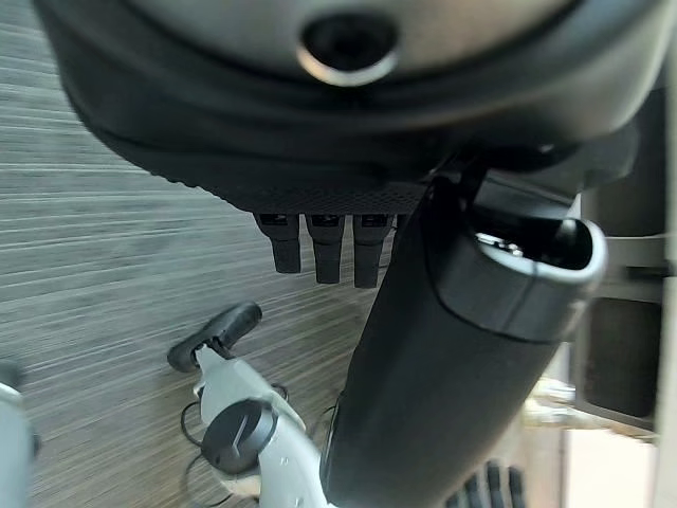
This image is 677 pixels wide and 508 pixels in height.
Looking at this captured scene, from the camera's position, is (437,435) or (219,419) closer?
(437,435)

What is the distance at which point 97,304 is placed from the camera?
0.561 m

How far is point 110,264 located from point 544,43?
27.31 inches

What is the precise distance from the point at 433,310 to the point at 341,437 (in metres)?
0.053

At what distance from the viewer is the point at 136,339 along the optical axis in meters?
0.600

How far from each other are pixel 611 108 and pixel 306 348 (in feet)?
2.745

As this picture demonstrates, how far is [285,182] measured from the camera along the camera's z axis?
6.5 cm

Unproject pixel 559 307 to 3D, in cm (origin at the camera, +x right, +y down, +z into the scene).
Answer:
(3.6, 0.7, 5.7)

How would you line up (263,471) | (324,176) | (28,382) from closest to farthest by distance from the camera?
(324,176) → (263,471) → (28,382)

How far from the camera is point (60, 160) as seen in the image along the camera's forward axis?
524mm

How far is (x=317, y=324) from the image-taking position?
0.853m

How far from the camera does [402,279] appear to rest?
0.225ft

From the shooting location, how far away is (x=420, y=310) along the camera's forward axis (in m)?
0.064

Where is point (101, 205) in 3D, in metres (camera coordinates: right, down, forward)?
(-0.432, -0.104, 0.558)

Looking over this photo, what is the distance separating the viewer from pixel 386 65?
4.3 cm

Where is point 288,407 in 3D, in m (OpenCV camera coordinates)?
(-0.080, 0.174, 0.399)

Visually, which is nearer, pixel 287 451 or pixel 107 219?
pixel 287 451

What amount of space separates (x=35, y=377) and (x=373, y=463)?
0.688m

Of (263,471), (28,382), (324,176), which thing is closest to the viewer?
(324,176)

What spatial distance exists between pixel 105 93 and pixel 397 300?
6.1 centimetres

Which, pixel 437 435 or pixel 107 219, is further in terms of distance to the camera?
pixel 107 219

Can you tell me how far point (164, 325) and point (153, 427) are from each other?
19.9cm

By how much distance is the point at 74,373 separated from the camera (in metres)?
0.549
